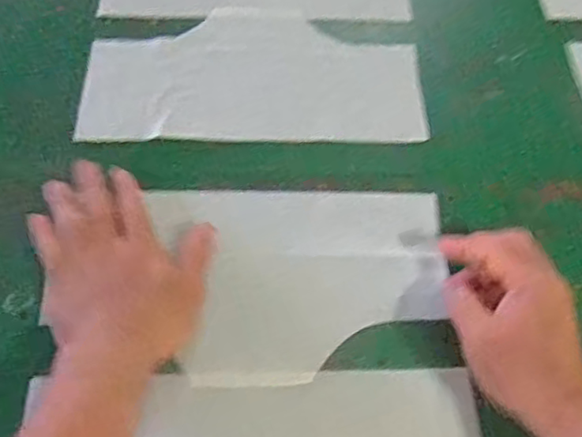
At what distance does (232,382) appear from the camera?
461 mm

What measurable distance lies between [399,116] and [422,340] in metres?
0.218

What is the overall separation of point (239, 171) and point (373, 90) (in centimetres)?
15.9

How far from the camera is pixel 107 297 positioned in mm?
464

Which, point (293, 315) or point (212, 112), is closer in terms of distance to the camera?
point (293, 315)

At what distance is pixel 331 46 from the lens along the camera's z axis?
644mm

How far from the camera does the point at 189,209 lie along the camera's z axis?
0.534m

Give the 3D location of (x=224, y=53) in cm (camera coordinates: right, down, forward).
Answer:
(-6.7, -16.7, 63.5)

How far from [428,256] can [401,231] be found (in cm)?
3.1

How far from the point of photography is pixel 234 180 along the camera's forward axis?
56.6 cm

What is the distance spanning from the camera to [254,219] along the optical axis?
0.533m

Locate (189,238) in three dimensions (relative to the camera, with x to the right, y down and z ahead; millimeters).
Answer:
(-83, 16, 512)

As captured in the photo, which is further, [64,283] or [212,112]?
[212,112]

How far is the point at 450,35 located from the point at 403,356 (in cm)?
35.5

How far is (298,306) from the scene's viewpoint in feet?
1.663

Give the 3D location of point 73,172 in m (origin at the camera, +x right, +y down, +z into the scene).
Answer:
(-0.190, -0.040, 0.548)

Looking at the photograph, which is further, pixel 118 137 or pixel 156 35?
pixel 156 35

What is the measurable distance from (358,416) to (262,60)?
359mm

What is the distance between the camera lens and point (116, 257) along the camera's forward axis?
494mm

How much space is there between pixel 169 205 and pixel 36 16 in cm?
27.9

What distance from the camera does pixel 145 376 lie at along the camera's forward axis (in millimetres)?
433

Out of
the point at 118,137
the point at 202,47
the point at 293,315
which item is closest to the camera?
the point at 293,315

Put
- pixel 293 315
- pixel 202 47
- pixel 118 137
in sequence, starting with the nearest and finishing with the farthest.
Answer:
pixel 293 315 < pixel 118 137 < pixel 202 47
